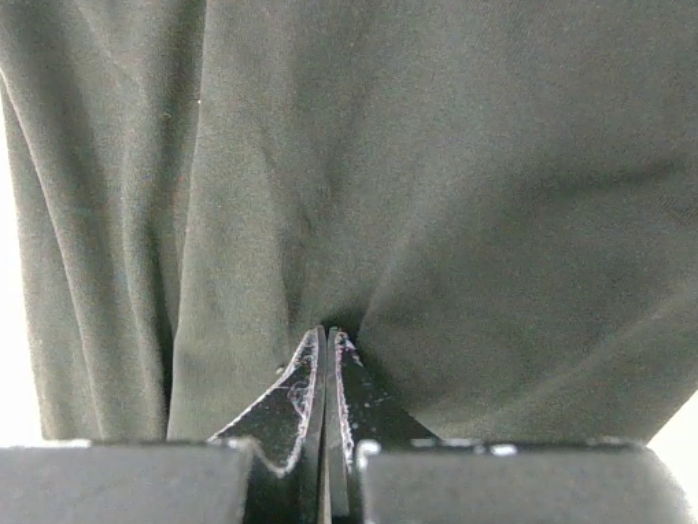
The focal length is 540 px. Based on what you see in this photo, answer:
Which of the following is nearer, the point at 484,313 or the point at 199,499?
the point at 199,499

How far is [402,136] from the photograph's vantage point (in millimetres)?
120

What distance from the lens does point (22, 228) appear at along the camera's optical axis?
186 mm

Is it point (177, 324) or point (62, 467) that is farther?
point (177, 324)

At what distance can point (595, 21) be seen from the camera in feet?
0.322

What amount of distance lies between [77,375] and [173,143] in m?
0.111

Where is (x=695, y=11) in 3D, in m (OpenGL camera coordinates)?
(0.059, 0.043, -0.093)

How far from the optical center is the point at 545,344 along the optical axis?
0.412ft

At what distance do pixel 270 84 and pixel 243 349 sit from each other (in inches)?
2.99

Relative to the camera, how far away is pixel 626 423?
0.128 metres

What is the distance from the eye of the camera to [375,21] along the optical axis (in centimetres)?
11.2

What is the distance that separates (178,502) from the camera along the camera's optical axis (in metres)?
0.031

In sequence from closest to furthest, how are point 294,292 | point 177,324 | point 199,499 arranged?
point 199,499 < point 294,292 < point 177,324

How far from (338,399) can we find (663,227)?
73mm

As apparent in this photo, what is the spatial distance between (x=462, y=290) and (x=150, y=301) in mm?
99

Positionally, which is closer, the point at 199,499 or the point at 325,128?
the point at 199,499

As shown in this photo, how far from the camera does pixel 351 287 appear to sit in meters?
0.138

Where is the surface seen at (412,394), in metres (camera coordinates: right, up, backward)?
(0.017, -0.035, -0.143)

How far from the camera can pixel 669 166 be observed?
0.341ft

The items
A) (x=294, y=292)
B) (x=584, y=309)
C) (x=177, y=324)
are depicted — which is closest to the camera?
(x=584, y=309)

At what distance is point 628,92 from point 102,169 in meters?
0.140

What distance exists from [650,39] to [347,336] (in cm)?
9.1

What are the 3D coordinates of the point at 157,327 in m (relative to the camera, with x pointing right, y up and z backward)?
(-0.062, -0.021, -0.172)
